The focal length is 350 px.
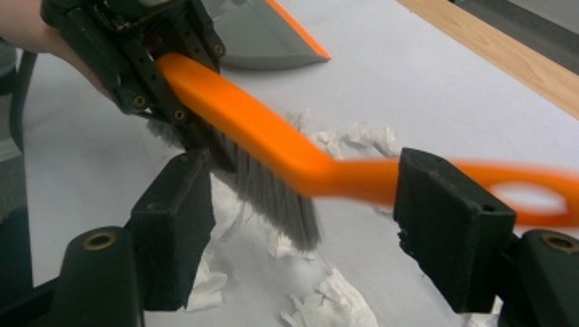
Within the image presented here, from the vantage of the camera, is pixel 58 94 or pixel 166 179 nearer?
pixel 166 179

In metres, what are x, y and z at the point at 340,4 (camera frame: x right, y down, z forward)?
(0.071, -0.226, 0.493)

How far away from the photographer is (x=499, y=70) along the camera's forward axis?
406 mm

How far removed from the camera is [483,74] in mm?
401

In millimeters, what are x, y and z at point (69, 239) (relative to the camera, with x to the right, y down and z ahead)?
(-177, 61, 274)

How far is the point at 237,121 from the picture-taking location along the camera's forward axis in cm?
16.5

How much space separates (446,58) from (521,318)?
1.337 feet

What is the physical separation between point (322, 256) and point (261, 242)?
48mm

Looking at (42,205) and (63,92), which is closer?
(42,205)

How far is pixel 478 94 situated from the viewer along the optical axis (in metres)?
0.38

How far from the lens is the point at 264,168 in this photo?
19.3cm

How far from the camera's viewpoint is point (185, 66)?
0.18 meters

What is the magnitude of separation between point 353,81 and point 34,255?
342mm

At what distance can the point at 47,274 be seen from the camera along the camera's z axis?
256 millimetres

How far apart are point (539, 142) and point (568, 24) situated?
1532 millimetres

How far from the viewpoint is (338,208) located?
0.29 m

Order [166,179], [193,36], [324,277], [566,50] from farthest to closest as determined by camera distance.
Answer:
[566,50]
[324,277]
[193,36]
[166,179]

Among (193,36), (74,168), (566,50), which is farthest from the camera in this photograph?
(566,50)

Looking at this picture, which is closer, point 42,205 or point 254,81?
point 42,205

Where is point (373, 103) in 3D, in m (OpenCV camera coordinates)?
(0.089, -0.063, 0.372)

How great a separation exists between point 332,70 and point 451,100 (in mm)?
132

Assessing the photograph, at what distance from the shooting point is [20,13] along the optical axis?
16.9 centimetres

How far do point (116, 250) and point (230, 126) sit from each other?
109 millimetres
